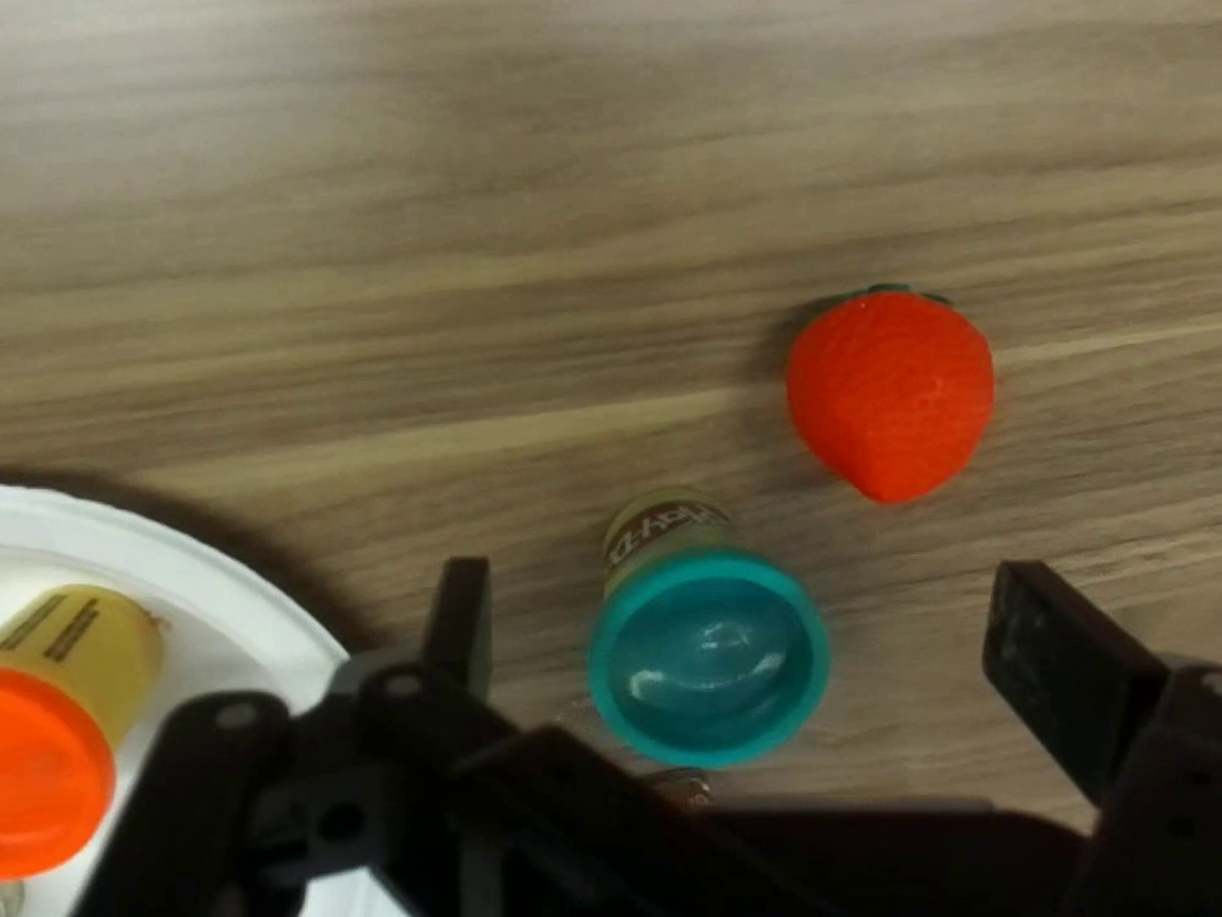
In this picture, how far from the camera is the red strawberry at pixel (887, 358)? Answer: 19.2cm
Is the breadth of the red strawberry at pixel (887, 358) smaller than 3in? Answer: yep
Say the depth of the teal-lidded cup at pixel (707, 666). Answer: 20.0cm
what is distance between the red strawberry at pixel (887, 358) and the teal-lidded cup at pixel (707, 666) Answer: 7.5cm
